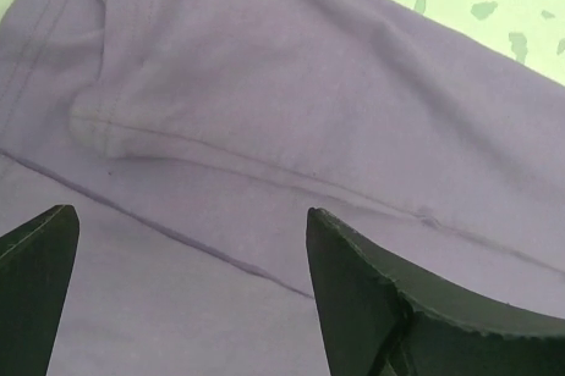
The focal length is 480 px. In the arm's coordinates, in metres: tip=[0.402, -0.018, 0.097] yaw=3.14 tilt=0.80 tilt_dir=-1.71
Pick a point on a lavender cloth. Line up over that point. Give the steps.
Lavender cloth: pixel (188, 86)
Spot straight below the gripper: (174, 180)
Error right in the image ≈ 0.007 m
Error up in the image ≈ 0.045 m
Image right, in the arm's axes = (cos(yaw), sin(yaw)) = (cos(3.14), sin(3.14)) = (-1.000, 0.002)
Image up, in the arm's axes = (-sin(yaw), cos(yaw)) = (-0.002, -1.000)
Move = error right · image right + error up · image up = 0.007 · (-1.000, 0.002) + 0.045 · (-0.002, -1.000) = (-0.007, -0.045) m
Goal = tip + move = (0.402, -0.018) + (-0.007, -0.045) = (0.395, -0.063) m
Length of the move = √((-0.007)² + (-0.045)²) = 0.046 m
Lined up already (within 0.02 m)? 0.046 ≥ 0.02, so no
